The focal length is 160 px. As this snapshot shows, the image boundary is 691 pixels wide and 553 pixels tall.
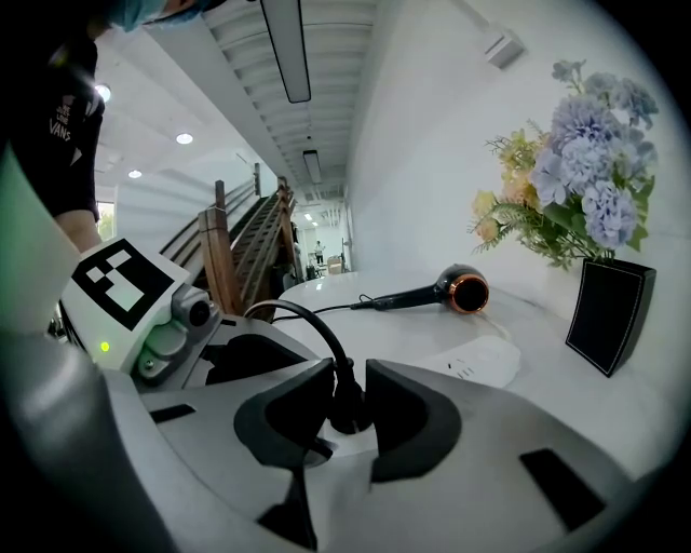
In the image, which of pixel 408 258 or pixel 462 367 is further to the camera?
pixel 408 258

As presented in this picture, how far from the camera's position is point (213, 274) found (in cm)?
105.6

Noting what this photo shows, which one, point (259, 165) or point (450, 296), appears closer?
point (450, 296)

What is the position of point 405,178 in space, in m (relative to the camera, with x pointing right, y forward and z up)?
(0.304, 0.765, 0.530)

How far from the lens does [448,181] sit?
0.456 m

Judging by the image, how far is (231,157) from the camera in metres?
2.992

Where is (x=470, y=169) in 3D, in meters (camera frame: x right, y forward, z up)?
(0.348, 0.349, 0.312)

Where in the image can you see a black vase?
(610, 312)

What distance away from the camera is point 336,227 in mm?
4065

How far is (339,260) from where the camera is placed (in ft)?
13.515

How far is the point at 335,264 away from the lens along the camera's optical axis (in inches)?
161.55

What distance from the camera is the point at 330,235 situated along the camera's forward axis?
13.455 feet

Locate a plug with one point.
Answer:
(346, 409)

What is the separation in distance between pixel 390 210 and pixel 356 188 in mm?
1415

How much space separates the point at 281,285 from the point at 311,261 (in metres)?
1.754

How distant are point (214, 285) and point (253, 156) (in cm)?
482.3

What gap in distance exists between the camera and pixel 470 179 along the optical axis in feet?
1.184

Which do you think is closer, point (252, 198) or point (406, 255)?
point (406, 255)

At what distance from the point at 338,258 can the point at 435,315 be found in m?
3.899
